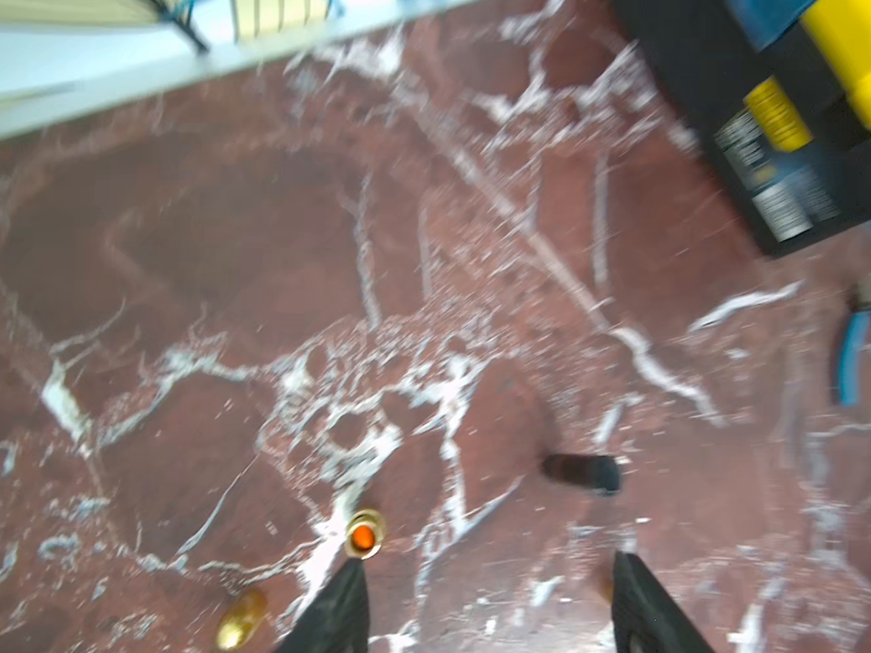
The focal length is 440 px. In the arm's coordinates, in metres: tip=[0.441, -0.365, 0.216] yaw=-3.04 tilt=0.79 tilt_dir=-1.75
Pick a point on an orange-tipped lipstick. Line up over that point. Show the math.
Orange-tipped lipstick: at (366, 536)
Spot straight below the gripper: (407, 498)
Gap right in the picture ≈ -0.024 m
Gap up in the picture ≈ -0.013 m
Picture right, in the arm's axes = (cos(yaw), sin(yaw)) = (cos(-3.04), sin(-3.04)) = (-0.995, -0.101)
Picture up, in the arm's axes = (-sin(yaw), cos(yaw)) = (0.101, -0.995)
Move = gap right * picture right + gap up * picture up = -0.024 * (-0.995, -0.101) + (-0.013) * (0.101, -0.995) = (0.023, 0.015) m
New position = tip + move = (0.441, -0.365) + (0.023, 0.015) = (0.464, -0.350) m
Length of the move = sqrt(0.023^2 + 0.015^2) = 0.027 m
Lined up already (within 0.02 m)? 0.027 >= 0.02, so no
